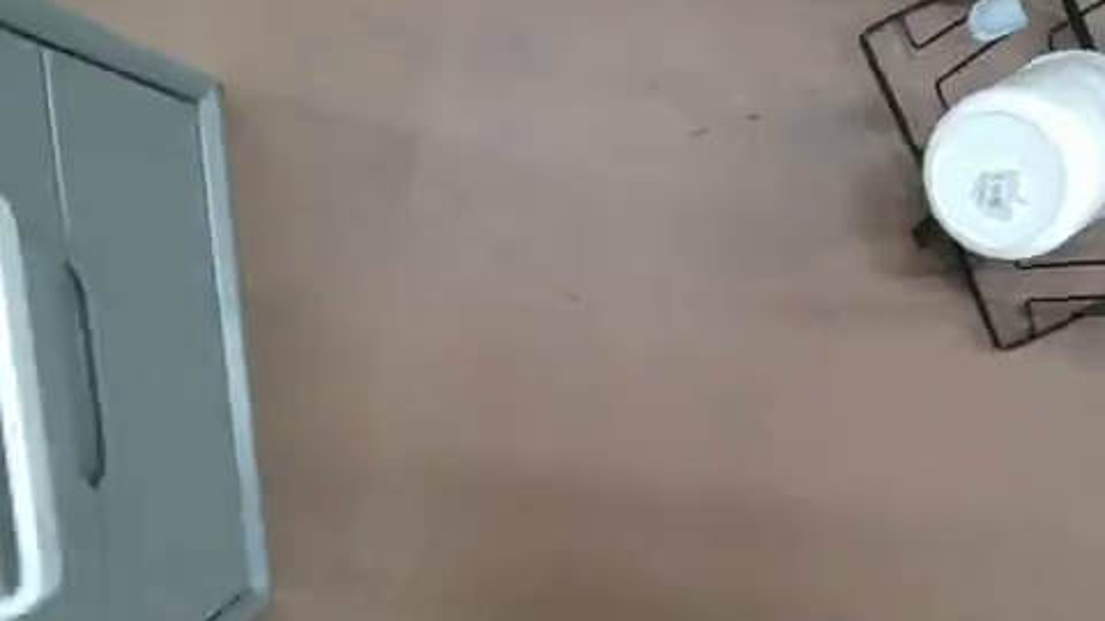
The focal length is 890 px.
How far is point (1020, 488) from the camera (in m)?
0.599
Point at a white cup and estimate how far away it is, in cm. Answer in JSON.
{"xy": [1043, 152], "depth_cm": 41.9}
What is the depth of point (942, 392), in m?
0.591
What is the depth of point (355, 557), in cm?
60.0
